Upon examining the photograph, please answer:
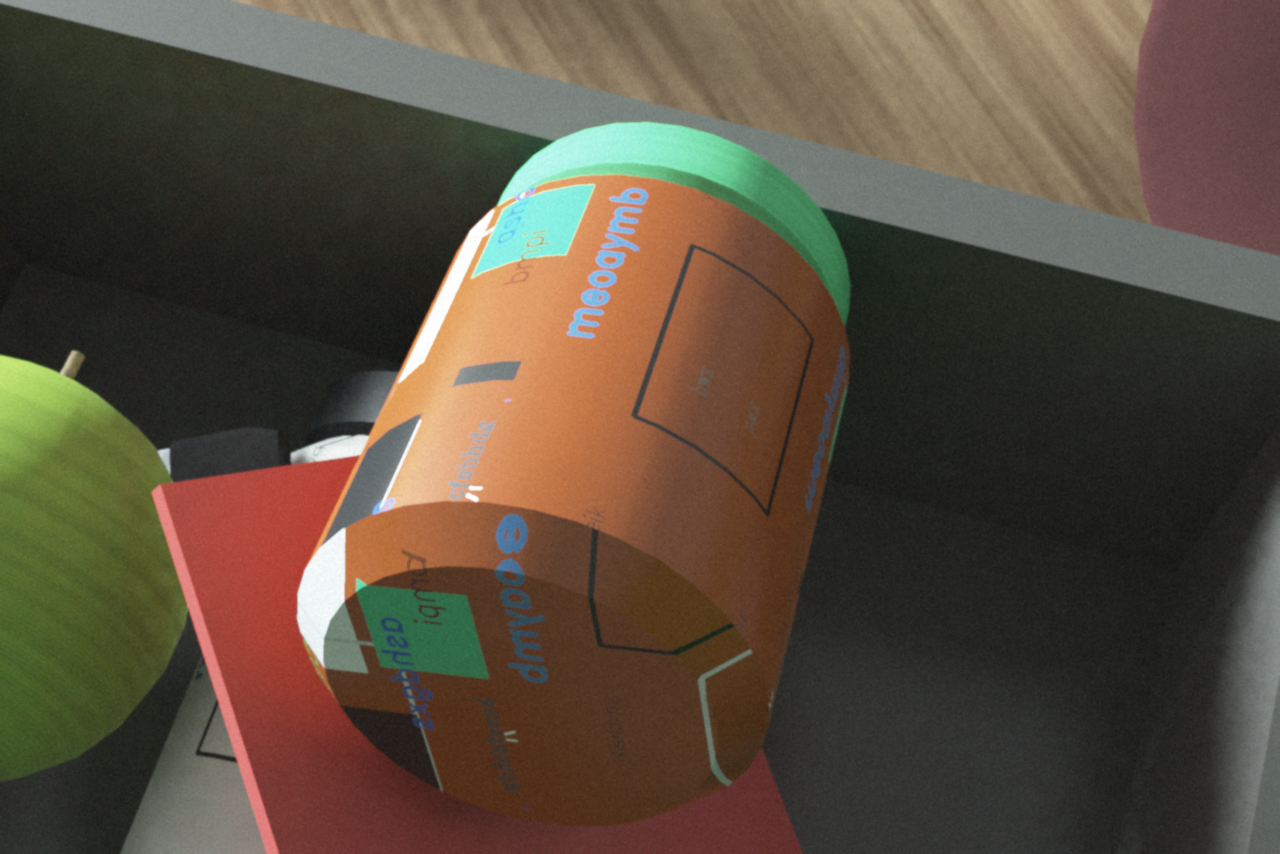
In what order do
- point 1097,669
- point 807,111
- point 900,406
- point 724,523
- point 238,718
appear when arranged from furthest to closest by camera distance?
1. point 807,111
2. point 1097,669
3. point 900,406
4. point 238,718
5. point 724,523

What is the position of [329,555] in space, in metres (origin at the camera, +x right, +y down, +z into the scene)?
(-0.043, 0.018, 0.260)

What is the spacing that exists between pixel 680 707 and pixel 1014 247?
106 mm

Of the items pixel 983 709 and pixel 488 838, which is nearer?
pixel 488 838

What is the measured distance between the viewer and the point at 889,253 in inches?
12.90

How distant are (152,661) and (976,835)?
17.5cm

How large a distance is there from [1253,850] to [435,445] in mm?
132

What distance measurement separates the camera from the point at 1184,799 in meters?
0.335

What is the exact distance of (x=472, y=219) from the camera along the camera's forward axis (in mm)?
363

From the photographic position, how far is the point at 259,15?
1.113ft

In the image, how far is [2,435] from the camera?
0.301 m

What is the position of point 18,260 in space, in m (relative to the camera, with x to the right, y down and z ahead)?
(-0.147, -0.040, 0.451)

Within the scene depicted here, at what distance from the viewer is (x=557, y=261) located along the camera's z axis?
28.2cm

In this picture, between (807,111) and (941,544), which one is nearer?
(941,544)

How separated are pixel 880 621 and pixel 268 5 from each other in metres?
0.222

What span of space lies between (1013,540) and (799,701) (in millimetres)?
60

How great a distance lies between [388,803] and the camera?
0.964 ft

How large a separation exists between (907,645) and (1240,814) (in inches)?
5.05

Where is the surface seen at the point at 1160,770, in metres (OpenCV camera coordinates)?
(0.100, 0.066, 0.367)

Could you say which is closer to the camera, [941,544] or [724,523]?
[724,523]

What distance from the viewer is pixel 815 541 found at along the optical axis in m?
0.421

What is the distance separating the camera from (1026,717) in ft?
1.324

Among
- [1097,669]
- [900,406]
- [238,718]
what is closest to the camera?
[238,718]
